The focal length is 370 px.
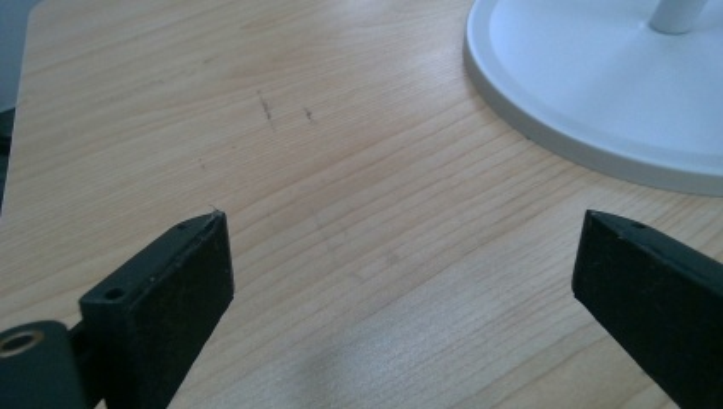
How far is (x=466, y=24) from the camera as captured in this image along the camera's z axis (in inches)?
8.43

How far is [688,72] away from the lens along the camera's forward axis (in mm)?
171

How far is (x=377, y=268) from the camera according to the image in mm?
145

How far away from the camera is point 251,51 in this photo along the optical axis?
9.70 inches

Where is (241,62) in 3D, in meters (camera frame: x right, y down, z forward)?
(-0.078, -0.093, 0.241)

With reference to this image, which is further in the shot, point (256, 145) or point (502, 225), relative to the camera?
point (256, 145)

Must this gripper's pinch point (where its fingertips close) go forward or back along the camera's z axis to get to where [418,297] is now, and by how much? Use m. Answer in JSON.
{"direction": "forward", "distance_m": 0.024}

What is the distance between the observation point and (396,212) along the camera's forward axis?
15.9 centimetres

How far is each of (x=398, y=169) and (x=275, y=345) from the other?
0.301 feet

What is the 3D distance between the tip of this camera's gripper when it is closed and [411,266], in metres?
0.04

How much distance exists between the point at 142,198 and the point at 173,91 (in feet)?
0.28

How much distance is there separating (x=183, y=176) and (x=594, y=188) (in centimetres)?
19.1

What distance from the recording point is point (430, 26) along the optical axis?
236mm

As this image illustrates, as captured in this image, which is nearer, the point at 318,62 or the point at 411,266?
the point at 411,266

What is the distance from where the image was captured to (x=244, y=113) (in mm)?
210

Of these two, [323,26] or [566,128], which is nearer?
[566,128]

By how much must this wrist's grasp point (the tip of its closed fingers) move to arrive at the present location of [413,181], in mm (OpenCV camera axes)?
(14, -17, 55)

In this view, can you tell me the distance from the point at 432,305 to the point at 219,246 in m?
0.08

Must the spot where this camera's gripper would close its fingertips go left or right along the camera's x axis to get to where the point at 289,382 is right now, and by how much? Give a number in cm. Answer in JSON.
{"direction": "left", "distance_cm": 3.5}

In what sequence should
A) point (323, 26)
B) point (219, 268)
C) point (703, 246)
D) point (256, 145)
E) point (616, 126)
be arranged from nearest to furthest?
point (219, 268) → point (703, 246) → point (616, 126) → point (256, 145) → point (323, 26)

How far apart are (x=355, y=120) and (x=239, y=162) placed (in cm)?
6.4

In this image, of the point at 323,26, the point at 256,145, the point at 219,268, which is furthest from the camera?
the point at 323,26

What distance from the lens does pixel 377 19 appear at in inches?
9.83

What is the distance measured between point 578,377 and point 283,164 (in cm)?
14.7

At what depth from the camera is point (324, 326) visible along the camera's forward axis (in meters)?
0.13

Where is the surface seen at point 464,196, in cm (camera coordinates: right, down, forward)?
(4.5, -0.3, 15.9)

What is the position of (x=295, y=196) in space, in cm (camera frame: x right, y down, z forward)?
(-2.9, -0.3, 17.1)
